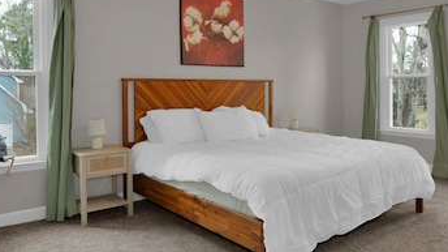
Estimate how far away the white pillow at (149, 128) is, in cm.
421.1
